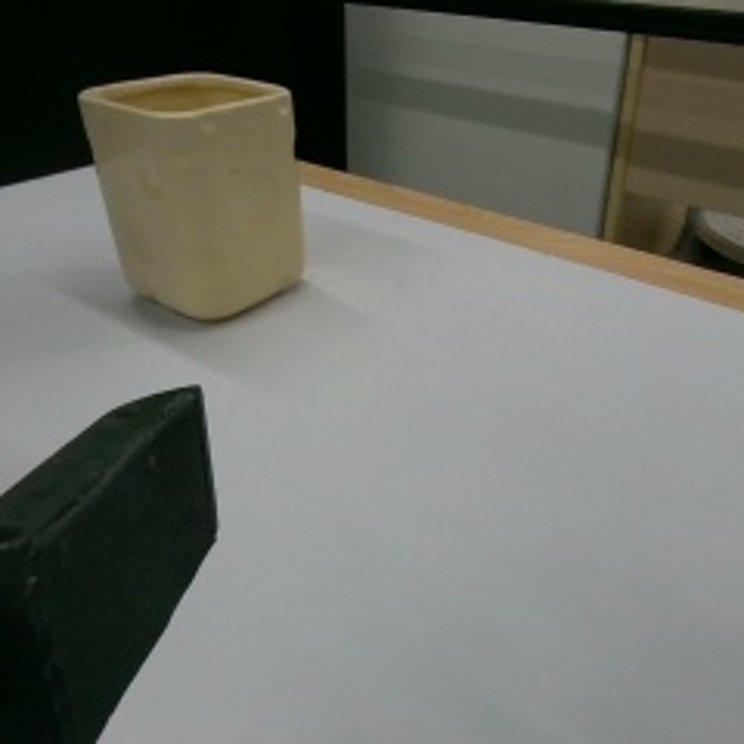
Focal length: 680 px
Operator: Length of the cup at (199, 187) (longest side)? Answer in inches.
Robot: Probably 5.4 in.
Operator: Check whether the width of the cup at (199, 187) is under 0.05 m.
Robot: No.
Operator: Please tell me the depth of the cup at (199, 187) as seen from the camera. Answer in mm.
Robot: About 313 mm from the camera.
